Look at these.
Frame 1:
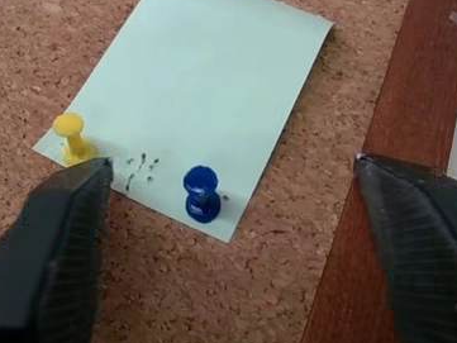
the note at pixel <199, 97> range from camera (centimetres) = 12.2
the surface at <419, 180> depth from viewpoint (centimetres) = 9.2
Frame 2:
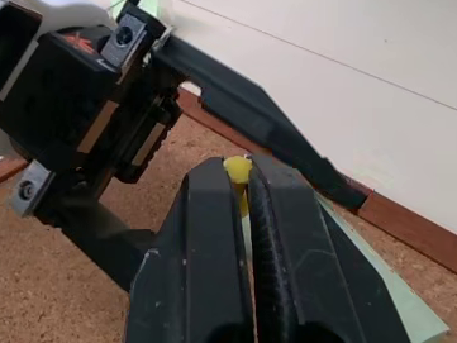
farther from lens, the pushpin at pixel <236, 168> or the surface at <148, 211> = surface at <148, 211>
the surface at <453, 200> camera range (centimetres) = 26.8
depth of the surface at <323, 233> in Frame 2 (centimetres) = 7.1
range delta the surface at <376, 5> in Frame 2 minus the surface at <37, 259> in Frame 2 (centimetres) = 17.5
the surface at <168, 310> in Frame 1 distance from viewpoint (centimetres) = 9.6
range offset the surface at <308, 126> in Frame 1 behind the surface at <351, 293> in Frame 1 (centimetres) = 2.2
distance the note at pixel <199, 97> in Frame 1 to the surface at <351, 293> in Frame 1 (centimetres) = 5.6
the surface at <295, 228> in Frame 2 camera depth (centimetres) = 7.1
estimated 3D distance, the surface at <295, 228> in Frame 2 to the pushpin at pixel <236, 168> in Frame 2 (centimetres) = 2.5
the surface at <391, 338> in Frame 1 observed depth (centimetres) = 9.3
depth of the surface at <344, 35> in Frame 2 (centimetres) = 39.4
